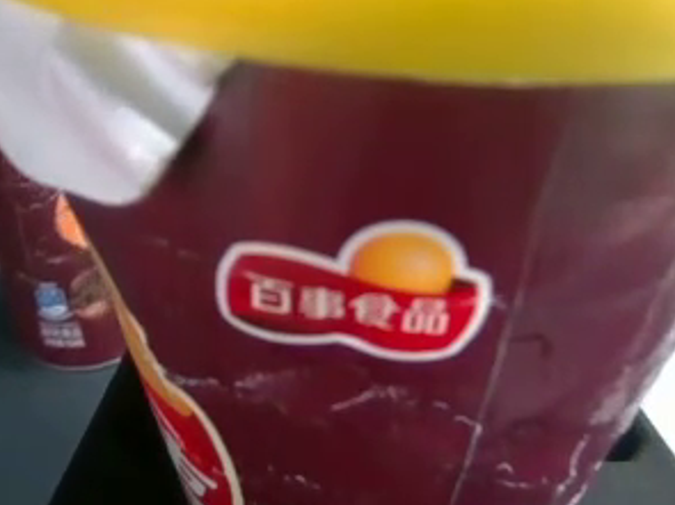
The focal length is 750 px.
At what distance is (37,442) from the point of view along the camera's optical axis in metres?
0.283

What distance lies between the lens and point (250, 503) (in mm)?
63

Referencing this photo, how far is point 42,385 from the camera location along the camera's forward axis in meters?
0.305

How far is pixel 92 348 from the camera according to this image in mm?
307

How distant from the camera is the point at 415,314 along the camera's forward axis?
4.7cm

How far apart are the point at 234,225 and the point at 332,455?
0.023 m

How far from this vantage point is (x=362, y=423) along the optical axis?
0.055 meters

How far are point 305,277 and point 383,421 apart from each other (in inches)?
0.58

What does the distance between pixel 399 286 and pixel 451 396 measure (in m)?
0.011

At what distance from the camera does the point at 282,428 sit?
0.184 feet

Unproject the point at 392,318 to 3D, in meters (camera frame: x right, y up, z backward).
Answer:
(0.003, -0.004, -0.048)

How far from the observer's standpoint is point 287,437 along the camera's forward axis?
0.057 meters

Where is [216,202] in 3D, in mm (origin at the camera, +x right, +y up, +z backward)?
(-7, 3, -43)

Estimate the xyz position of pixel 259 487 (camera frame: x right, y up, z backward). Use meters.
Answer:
(-0.007, -0.020, -0.062)

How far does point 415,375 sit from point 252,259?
1.4cm

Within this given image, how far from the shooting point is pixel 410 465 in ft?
0.189
